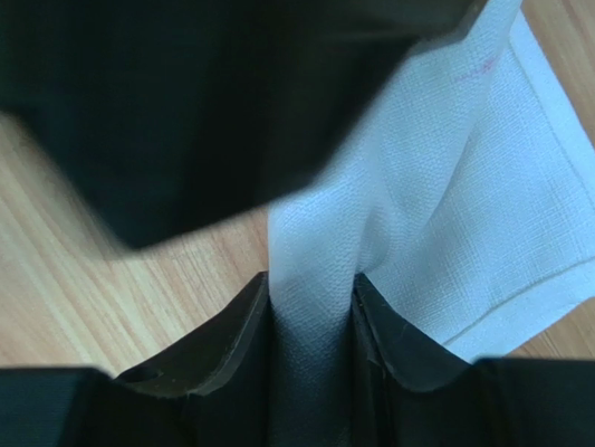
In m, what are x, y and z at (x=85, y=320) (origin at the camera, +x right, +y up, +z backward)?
(-0.073, -0.033, -0.167)

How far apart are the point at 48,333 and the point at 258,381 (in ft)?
0.366

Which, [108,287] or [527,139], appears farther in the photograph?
[108,287]

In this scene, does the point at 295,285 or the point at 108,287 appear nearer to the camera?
the point at 295,285

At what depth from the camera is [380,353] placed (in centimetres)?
8.3

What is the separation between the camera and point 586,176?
140 millimetres

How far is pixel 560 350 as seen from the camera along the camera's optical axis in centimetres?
15.1

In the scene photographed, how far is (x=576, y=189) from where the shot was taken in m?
0.140

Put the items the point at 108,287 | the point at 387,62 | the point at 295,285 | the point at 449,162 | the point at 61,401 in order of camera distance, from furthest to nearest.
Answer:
the point at 108,287, the point at 449,162, the point at 295,285, the point at 387,62, the point at 61,401

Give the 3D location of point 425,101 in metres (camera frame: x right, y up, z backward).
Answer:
(0.034, 0.033, -0.127)

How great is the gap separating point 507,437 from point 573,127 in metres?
0.134

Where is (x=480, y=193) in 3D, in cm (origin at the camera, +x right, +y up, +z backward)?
(5.5, 0.9, -14.3)

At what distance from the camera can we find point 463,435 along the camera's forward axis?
36 millimetres

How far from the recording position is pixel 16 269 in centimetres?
16.6

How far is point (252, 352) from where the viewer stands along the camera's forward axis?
3.45 inches

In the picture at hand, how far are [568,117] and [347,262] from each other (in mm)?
80

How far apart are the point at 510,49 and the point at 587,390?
0.126 m

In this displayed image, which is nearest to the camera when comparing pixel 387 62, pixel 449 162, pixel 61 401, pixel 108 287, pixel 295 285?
pixel 61 401

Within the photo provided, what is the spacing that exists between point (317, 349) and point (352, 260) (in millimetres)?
23

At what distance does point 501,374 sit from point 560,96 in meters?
0.130

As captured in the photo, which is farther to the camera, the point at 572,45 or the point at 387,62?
the point at 572,45

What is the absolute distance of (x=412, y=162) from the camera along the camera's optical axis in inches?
5.17

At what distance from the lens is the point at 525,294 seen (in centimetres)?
14.7
